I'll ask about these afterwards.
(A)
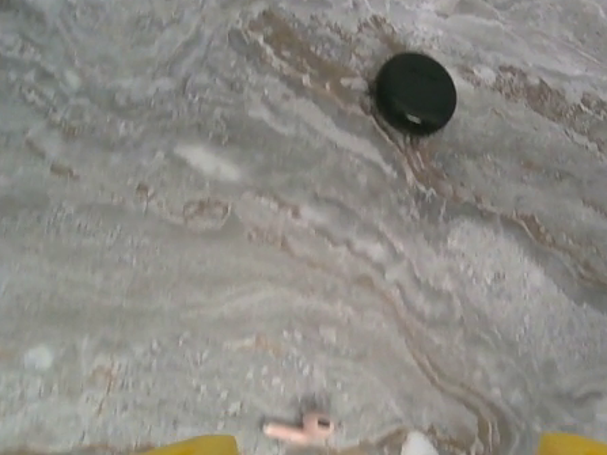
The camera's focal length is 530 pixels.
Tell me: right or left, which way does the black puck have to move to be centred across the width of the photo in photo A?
left
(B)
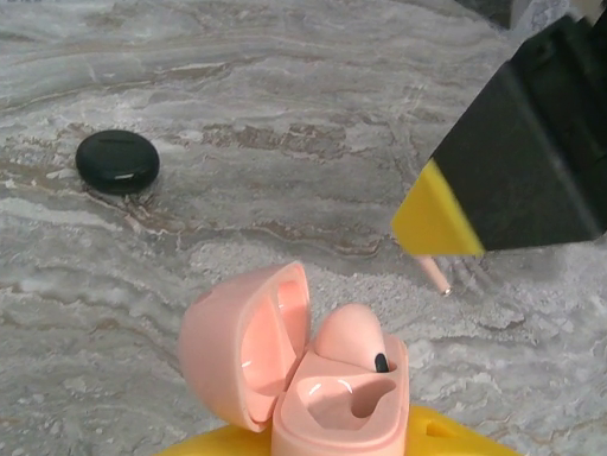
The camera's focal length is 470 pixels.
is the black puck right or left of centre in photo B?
left
